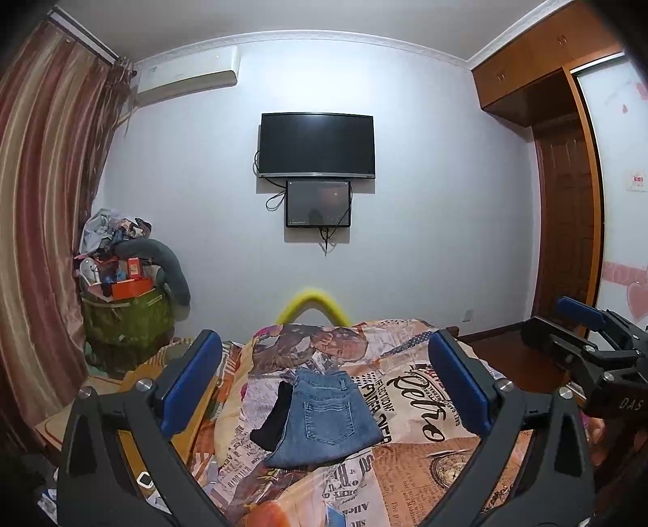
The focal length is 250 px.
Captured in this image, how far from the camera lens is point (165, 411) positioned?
60 millimetres

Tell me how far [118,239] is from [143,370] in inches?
40.92

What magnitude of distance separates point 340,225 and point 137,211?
1497mm

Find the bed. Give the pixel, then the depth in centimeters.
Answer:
[421,458], 34.9 centimeters

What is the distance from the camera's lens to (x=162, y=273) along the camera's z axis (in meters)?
1.334

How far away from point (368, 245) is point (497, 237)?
3.935 ft

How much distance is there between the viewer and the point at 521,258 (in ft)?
5.995

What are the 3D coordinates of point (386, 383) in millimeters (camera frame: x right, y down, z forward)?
(175, 348, 639)

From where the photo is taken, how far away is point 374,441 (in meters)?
0.401

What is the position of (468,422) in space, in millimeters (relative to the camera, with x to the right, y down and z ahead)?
(69, 78, 87)

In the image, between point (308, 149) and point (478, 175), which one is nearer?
point (308, 149)

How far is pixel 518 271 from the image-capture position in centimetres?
184.3

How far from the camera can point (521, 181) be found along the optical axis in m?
1.721

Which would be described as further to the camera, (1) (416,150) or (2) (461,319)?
(2) (461,319)

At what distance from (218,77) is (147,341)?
1.786m

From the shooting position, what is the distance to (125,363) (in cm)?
114.4

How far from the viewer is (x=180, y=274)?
1437mm

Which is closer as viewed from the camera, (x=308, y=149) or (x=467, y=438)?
(x=467, y=438)
